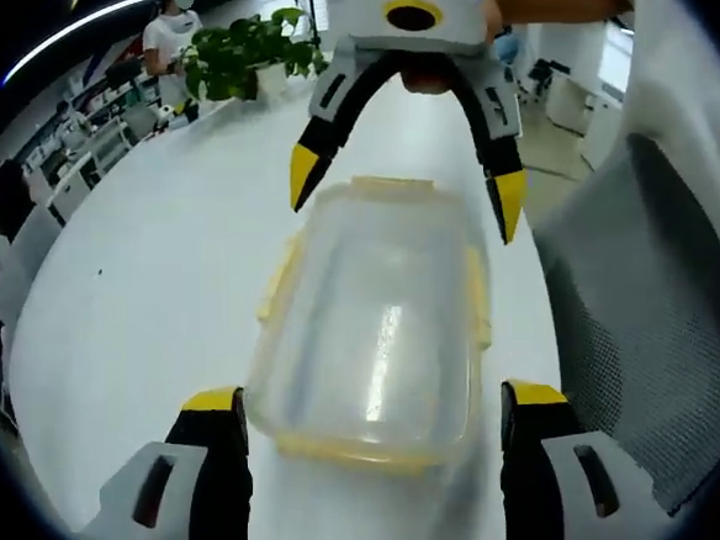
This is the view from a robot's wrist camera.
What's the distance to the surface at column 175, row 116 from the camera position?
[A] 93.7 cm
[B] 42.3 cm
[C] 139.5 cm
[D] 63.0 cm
[D] 63.0 cm
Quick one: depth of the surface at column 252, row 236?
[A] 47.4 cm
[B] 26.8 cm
[B] 26.8 cm
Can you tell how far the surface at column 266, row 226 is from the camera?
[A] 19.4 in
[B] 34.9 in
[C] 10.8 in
[C] 10.8 in
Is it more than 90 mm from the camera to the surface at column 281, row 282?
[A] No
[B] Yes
[B] Yes
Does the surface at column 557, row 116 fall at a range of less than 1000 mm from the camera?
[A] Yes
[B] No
[B] No
